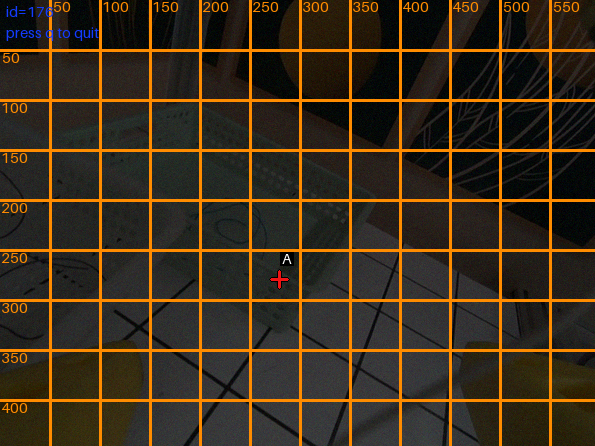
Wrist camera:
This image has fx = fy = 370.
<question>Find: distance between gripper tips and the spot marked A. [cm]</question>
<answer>26.0 centimetres away.</answer>
